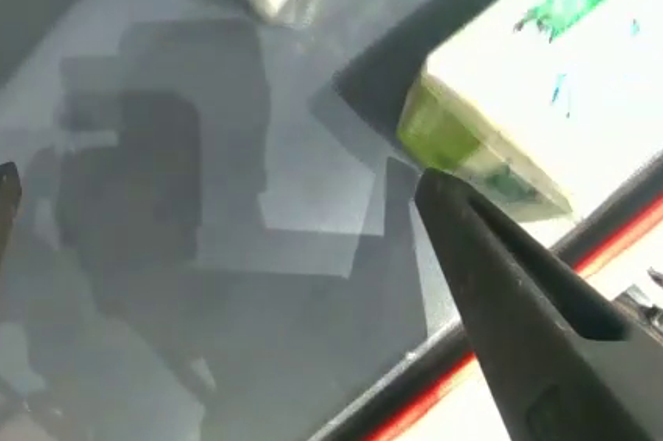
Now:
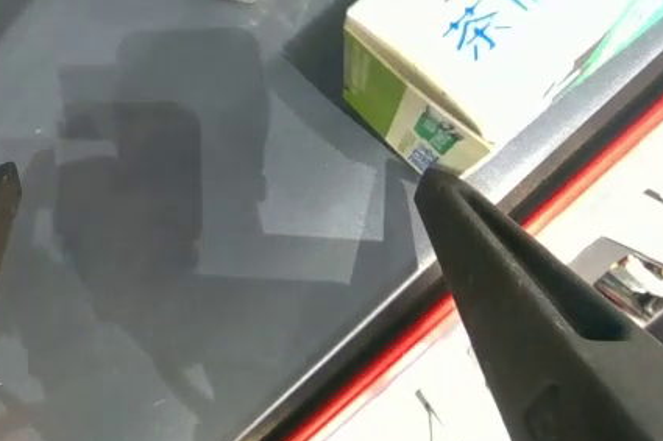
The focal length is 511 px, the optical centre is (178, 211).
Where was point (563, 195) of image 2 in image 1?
[618, 242]
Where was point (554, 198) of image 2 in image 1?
[608, 245]
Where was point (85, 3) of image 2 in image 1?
[124, 20]
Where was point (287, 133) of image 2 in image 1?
[333, 165]
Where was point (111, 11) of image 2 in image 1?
[151, 29]
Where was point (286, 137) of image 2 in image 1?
[331, 170]
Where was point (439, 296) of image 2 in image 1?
hidden
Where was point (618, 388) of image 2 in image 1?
on the gripper
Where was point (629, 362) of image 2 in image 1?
on the gripper
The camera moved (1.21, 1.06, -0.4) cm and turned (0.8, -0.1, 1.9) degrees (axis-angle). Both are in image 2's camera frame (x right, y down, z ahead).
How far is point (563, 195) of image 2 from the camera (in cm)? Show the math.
In image 1: (618, 242)
Lens distortion: too large to triangulate
Depth by eye ≈ 13.6 cm
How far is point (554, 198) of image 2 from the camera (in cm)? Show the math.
In image 1: (608, 245)
Lens distortion: too large to triangulate
Depth by eye ≈ 13.7 cm
